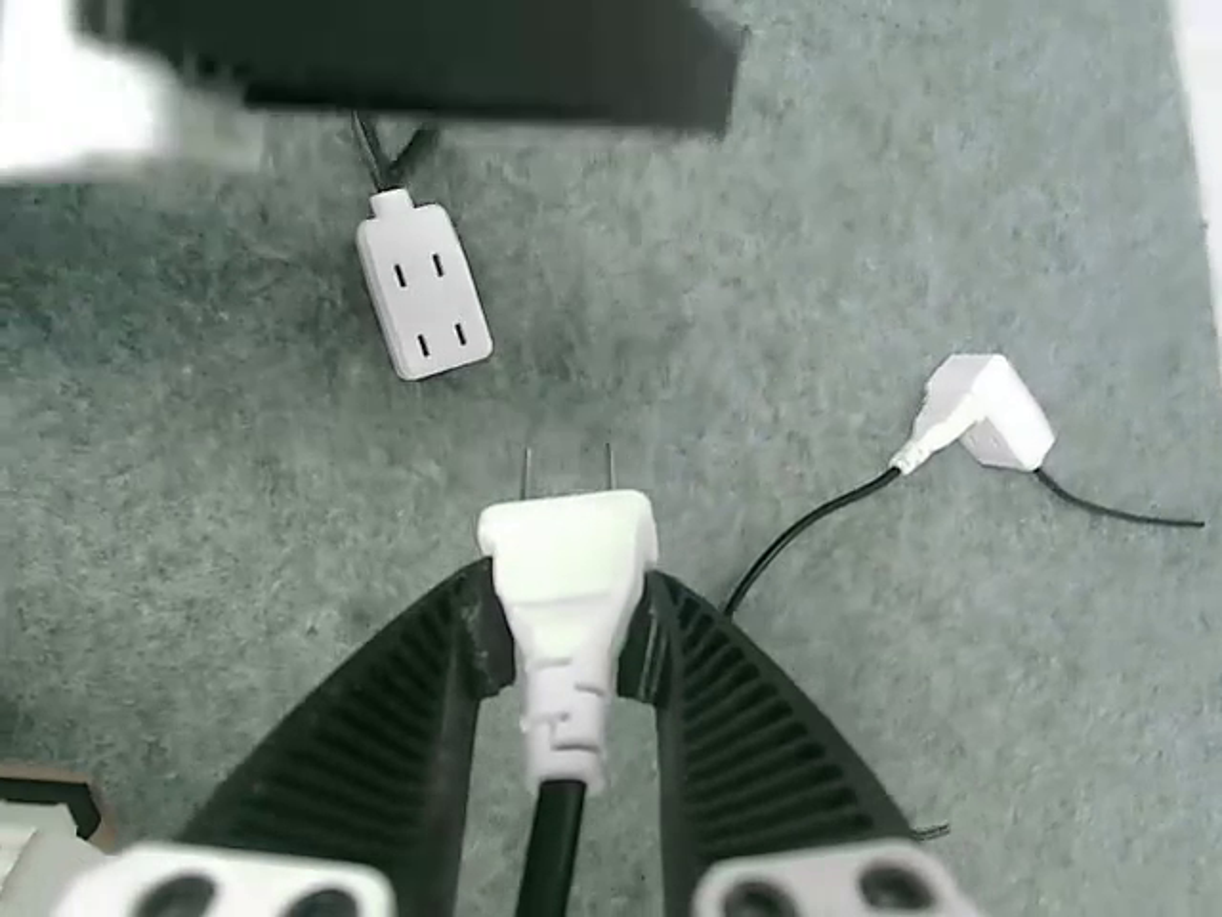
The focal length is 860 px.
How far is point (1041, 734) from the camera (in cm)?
38.7
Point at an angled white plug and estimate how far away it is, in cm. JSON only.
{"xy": [988, 409], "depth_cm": 32.9}
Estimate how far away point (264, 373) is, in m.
0.266
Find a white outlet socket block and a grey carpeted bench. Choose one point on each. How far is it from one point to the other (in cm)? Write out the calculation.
White outlet socket block: at (424, 291), depth: about 26.4 cm
Grey carpeted bench: at (212, 497), depth: about 26.4 cm
Difference across the image: about 9.0 cm
Depth difference = 26.4 - 26.4 = 0.0 cm
Distance = sqrt(difference across the image^2 + depth difference^2) = sqrt(9.0^2 + 0.0^2) = 9.0 cm
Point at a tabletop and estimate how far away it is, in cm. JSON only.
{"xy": [860, 230], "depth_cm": 33.6}
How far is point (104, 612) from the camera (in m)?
0.257
